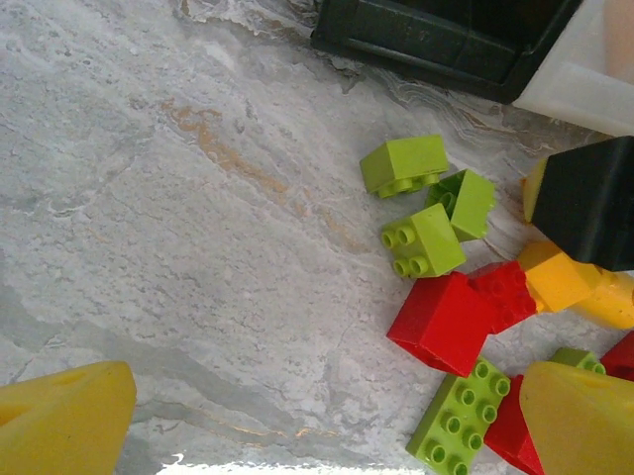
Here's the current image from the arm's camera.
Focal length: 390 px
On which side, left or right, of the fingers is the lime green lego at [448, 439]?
Right
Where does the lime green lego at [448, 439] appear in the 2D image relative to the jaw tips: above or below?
Below
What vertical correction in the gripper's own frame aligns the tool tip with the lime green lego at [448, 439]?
10.7 cm down
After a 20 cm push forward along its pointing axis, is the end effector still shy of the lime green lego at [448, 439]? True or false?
False
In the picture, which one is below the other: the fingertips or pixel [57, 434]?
Pixel [57, 434]
